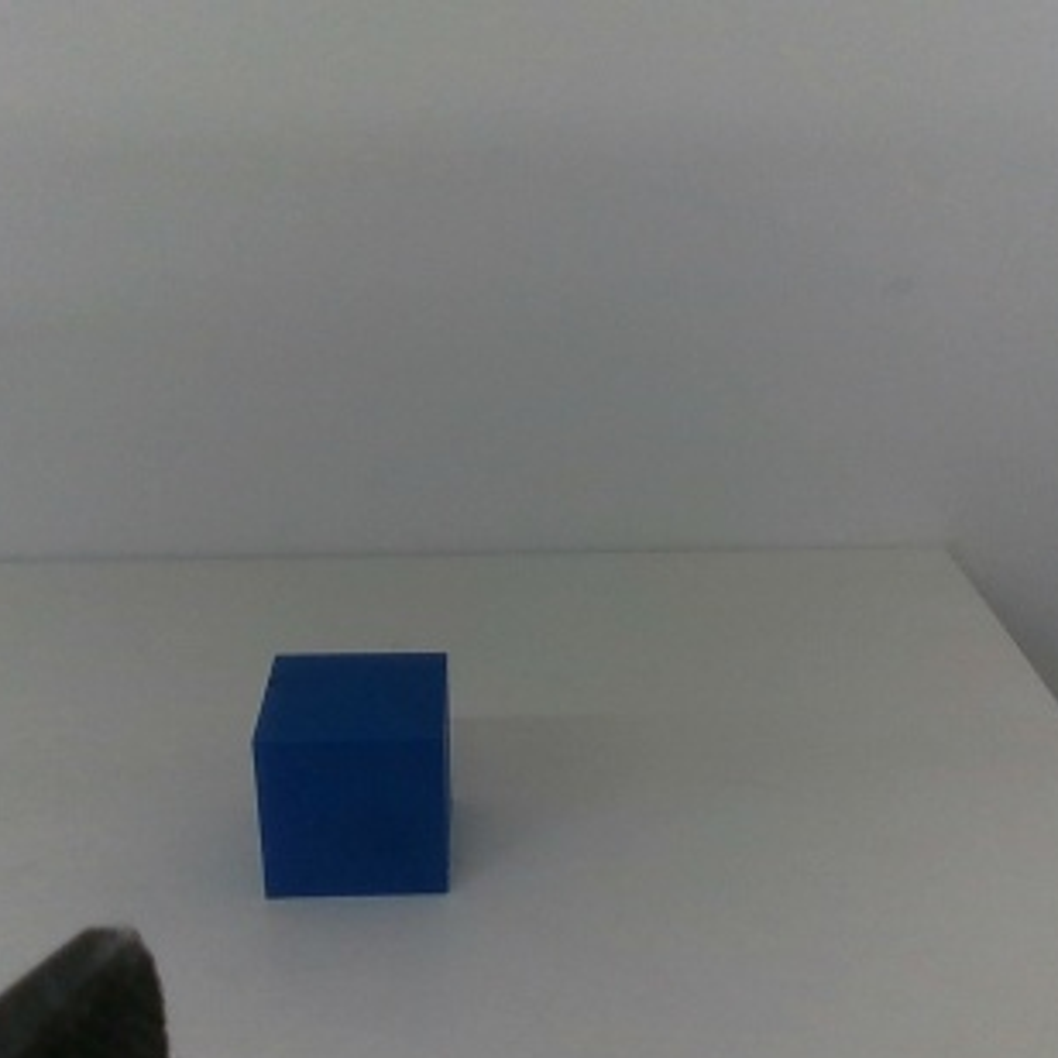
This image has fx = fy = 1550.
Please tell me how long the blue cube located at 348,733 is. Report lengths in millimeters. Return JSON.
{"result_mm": 70}
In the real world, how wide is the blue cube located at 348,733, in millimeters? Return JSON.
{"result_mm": 49}
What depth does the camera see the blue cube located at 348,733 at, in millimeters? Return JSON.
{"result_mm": 407}
